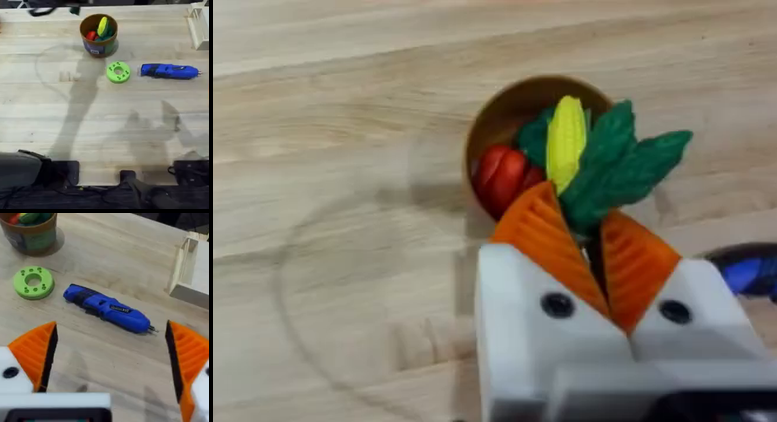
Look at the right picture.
depth at the bucket located at (495, 111) = 44.6 cm
camera-to-spot at pixel (727, 168) distance = 49.6 cm
farther item, the spot at pixel (421, 352) vs the spot at pixel (656, 90) = the spot at pixel (656, 90)
depth at the spot at pixel (445, 183) = 45.6 cm
more remote of the spot at pixel (689, 125) and the spot at pixel (471, 339) = the spot at pixel (689, 125)
range to the spot at pixel (751, 298) = 45.9 cm
